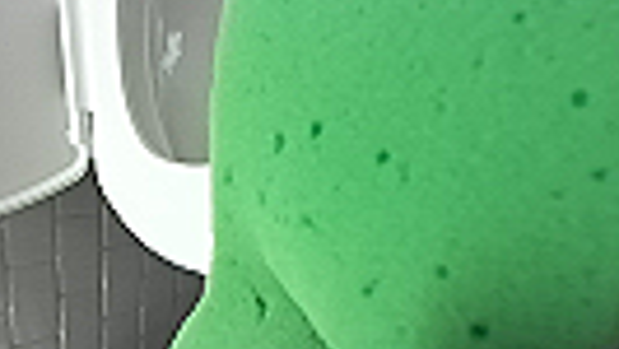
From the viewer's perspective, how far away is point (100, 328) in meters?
0.854

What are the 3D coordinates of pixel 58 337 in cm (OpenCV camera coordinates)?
(-50.3, 32.7, 80.3)

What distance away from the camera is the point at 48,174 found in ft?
1.449

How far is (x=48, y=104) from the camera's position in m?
0.442

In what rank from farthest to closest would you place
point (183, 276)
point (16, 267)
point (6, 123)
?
1. point (183, 276)
2. point (16, 267)
3. point (6, 123)

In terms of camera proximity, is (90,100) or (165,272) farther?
(165,272)

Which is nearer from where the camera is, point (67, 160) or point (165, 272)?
point (67, 160)

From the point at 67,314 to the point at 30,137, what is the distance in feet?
1.710

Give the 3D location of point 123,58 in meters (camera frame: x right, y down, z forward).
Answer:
(-0.185, -0.115, 0.400)

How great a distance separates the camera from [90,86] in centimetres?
43.1

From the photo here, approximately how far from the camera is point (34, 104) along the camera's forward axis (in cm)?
43.7

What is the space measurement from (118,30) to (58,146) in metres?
0.152

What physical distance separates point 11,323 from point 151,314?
0.266 meters

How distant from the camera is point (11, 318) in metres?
0.738

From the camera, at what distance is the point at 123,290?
866mm

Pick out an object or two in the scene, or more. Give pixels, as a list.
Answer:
- sponge (449, 151)

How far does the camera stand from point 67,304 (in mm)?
800

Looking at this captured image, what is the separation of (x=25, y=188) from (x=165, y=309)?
1.946ft
